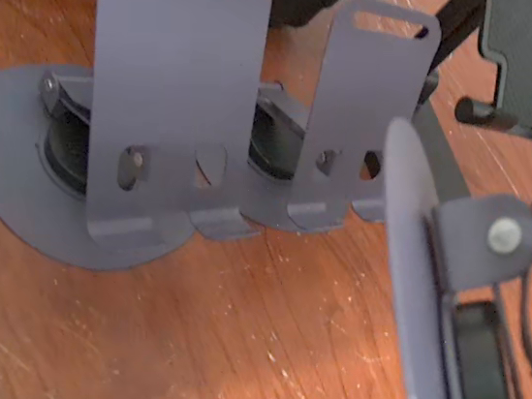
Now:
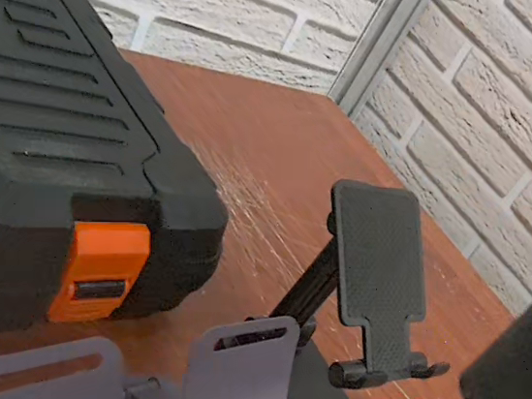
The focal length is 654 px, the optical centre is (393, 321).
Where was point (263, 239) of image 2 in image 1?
out of view
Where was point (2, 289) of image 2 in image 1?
out of view
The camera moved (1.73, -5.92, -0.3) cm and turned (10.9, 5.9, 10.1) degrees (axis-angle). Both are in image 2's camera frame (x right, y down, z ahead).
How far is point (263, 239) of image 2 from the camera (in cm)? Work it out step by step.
In image 1: out of view, so can't triangulate
Depth by eye: about 48.4 cm
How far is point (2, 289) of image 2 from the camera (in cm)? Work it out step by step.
In image 1: out of view, so can't triangulate
Depth by eye: about 26.8 cm
